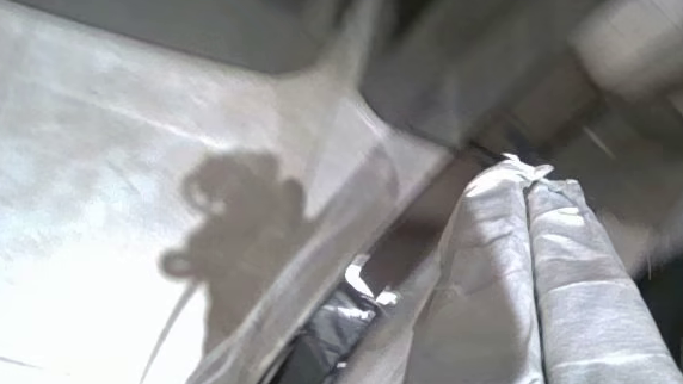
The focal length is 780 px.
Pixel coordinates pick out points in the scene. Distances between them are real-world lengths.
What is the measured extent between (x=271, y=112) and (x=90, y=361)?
34.4cm

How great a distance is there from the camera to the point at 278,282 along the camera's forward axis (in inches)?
36.13

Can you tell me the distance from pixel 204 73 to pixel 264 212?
173 millimetres

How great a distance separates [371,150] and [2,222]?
1.349 ft

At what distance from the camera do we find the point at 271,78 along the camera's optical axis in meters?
0.93

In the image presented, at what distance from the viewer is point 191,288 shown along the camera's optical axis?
89.9cm

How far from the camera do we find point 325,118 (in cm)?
95.9

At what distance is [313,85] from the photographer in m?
0.96

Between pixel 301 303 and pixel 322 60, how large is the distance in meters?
0.30

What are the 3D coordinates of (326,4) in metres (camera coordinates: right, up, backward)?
(-0.011, 0.170, -0.726)

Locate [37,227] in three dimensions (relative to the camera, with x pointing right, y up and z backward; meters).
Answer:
(-0.321, -0.040, -0.881)

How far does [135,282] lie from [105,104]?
0.659 feet

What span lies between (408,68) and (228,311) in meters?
0.35

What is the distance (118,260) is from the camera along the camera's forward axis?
0.89 metres

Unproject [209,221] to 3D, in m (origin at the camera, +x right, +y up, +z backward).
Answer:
(-0.147, -0.035, -0.916)

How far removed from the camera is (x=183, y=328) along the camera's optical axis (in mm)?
891

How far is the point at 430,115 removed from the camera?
86.4 centimetres

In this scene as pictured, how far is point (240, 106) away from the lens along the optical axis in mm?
943
